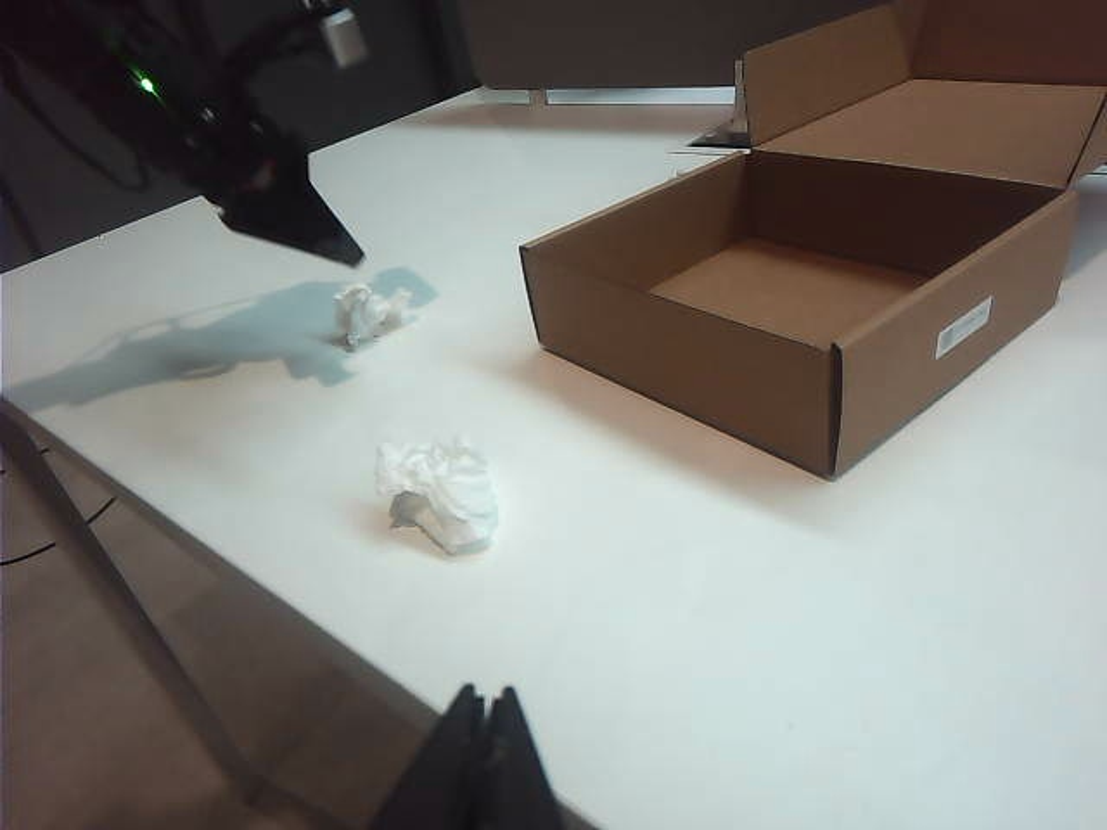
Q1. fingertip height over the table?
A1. The tips are 135 millimetres up.

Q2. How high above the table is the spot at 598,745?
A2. It's 0 millimetres up.

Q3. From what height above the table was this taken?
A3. The camera is at 215 millimetres.

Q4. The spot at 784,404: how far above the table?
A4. It's 31 millimetres up.

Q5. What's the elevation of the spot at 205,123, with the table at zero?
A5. Its height is 154 millimetres.

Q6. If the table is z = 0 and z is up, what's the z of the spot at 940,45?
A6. Its height is 80 millimetres.

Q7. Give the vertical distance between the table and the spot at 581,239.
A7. It's 53 millimetres up.

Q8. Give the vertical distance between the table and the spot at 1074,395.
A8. Its height is 0 millimetres.

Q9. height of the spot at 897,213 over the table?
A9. It's 36 millimetres up.

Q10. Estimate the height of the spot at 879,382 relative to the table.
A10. Its height is 36 millimetres.

